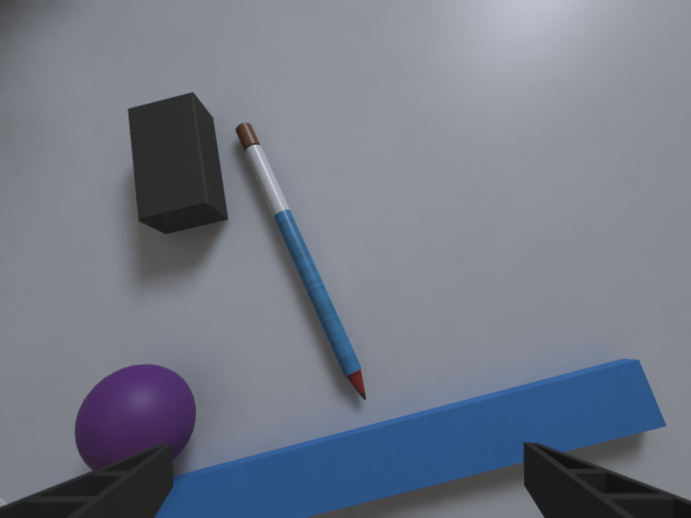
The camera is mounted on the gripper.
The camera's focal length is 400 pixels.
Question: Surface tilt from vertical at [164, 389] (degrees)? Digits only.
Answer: 25

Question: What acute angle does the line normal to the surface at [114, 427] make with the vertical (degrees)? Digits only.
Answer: 10

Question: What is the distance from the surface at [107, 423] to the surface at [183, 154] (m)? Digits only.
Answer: 0.104

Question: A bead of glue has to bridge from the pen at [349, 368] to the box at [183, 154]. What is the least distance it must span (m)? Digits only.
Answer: 0.011

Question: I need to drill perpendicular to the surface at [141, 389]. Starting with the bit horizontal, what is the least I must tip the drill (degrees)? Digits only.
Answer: 41

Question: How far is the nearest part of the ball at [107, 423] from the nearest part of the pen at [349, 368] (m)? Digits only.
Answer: 0.056

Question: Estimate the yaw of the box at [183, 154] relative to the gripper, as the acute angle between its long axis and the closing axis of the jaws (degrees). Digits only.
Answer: 79

